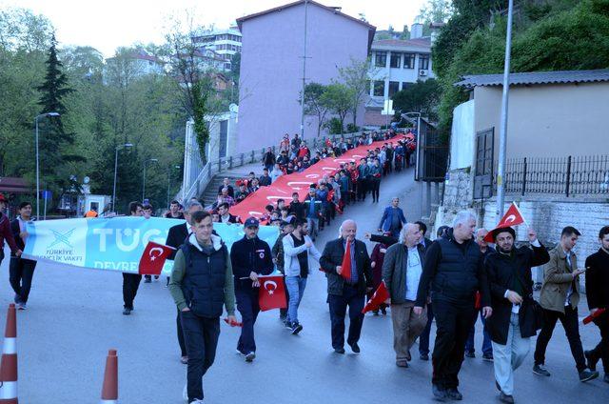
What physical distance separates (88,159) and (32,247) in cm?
6225

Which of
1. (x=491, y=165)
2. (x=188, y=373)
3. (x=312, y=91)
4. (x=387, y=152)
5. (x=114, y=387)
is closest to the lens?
(x=114, y=387)

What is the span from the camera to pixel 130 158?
75938 mm

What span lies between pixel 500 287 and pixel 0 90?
2535 inches

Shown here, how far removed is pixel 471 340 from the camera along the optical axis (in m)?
11.9

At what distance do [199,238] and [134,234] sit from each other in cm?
924

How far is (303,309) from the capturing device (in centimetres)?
1659

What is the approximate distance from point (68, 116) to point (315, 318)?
204 feet

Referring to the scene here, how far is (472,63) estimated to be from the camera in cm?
3338

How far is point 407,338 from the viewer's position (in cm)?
1109

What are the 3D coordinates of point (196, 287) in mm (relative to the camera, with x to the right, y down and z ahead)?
(-1006, 793, 7898)

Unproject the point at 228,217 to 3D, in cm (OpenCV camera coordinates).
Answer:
(-184, 38, 2064)

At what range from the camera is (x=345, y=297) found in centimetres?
1170

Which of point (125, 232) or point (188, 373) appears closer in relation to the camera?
point (188, 373)

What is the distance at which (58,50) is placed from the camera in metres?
71.1

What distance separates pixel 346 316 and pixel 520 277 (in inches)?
267

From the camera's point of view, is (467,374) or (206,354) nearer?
(206,354)

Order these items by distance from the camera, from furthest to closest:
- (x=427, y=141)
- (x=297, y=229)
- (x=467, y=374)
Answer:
(x=427, y=141) → (x=297, y=229) → (x=467, y=374)

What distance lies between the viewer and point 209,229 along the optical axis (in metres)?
7.94

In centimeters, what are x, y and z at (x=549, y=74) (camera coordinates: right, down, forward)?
(758, -393, 2625)

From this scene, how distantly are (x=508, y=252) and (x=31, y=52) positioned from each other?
72124mm

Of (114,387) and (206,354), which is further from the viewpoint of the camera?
(206,354)

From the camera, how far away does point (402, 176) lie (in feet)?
144
